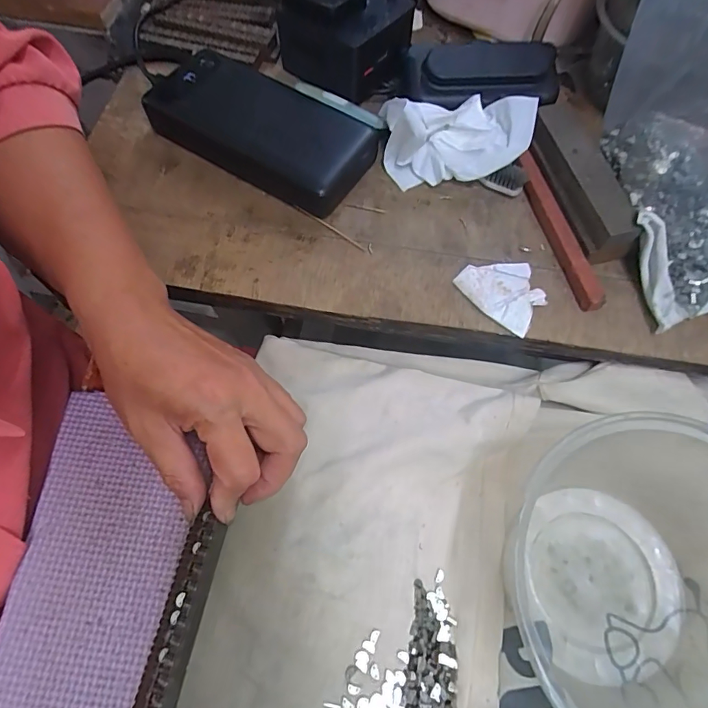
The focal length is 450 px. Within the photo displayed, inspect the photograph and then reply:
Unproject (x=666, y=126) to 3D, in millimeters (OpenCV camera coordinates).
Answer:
(198, -145, 285)

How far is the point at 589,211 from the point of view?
278 millimetres

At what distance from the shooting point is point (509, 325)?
0.887 feet

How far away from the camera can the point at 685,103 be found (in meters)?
0.27

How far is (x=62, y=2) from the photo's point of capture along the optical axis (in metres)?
0.43

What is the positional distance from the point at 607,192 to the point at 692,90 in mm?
66

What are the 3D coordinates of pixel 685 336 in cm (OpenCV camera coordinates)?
(20.2, -1.0, 27.3)

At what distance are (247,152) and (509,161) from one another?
17.1cm

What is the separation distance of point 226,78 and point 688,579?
1.419 ft

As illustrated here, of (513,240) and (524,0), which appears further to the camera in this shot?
(524,0)

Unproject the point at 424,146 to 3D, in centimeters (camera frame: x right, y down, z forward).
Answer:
(4.8, -14.1, 30.4)

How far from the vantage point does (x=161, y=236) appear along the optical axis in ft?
0.96

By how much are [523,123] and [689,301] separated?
0.15 metres

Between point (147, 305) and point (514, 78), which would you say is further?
point (514, 78)

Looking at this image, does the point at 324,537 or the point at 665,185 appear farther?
the point at 665,185

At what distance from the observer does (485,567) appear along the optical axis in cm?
25.5

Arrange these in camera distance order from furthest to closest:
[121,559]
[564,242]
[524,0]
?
[524,0] → [564,242] → [121,559]

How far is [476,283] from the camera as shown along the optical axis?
0.28 meters

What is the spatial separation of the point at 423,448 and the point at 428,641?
0.319 feet

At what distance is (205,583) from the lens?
22.6cm

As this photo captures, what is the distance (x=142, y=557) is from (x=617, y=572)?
0.870ft

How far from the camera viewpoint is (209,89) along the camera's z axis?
12.34 inches

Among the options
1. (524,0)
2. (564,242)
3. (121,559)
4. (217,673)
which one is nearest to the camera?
(217,673)
